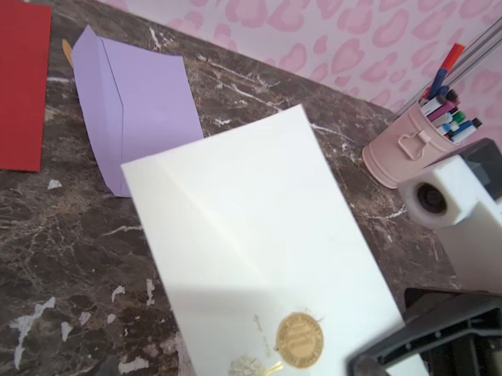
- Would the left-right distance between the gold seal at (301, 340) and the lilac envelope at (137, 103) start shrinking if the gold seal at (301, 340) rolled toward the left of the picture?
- Yes
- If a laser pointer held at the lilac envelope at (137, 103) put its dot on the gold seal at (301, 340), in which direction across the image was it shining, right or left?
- Right
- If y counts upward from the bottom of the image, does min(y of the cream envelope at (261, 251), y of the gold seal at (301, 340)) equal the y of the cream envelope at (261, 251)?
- No
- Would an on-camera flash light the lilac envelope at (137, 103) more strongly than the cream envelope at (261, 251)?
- No
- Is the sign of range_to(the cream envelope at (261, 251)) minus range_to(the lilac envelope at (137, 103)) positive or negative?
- Negative
